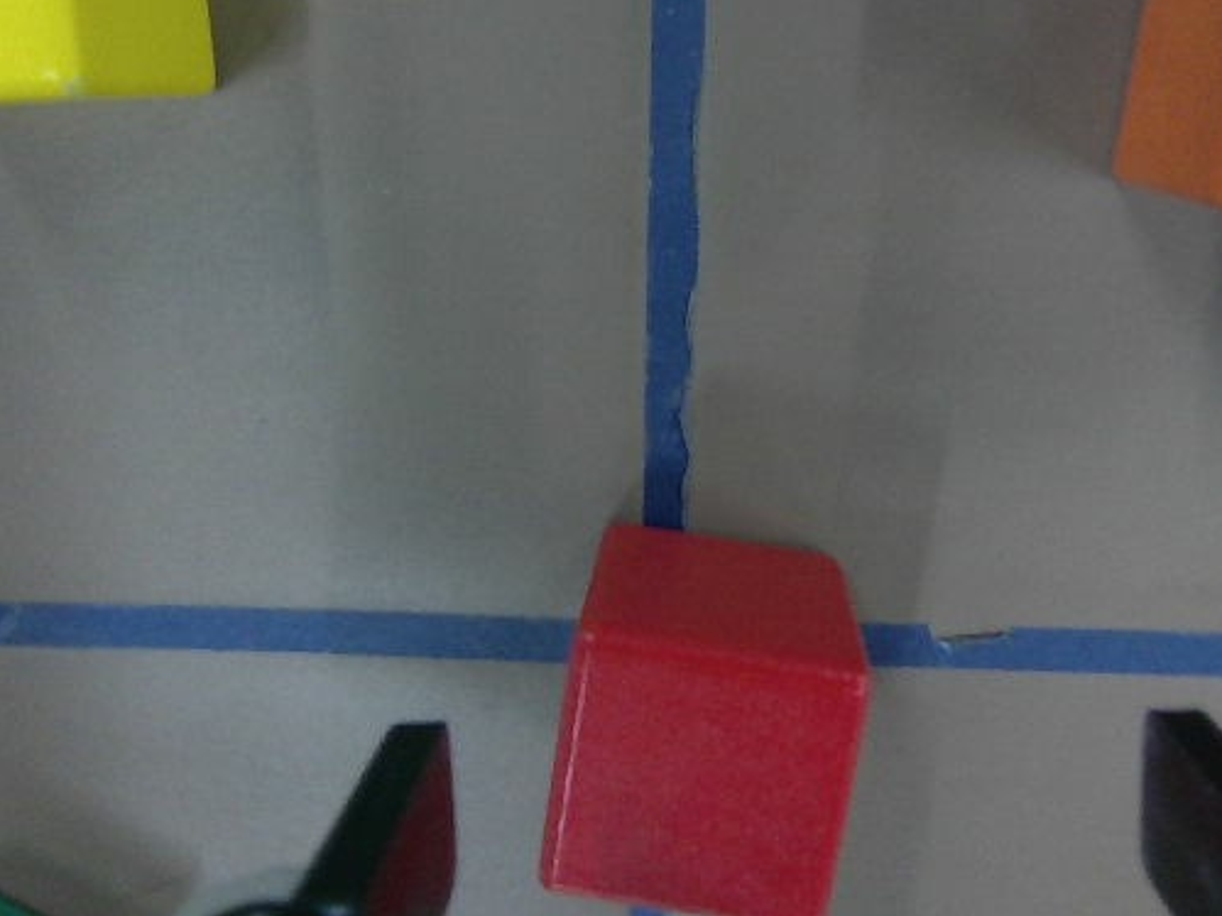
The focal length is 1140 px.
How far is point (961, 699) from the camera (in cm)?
23.6
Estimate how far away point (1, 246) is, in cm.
22.0
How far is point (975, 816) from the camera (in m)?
0.242
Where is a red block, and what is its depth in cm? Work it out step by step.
Pixel: (718, 667)
Edge pixels: (566, 705), (857, 747)
Size in the image = √((857 - 566)² + (747 - 705)²) = 294 px
Physical size ≈ 4.8 cm
Distance = focal length × physical size / size in the image = 1140 × 4.8 / 294 = 18.6 cm
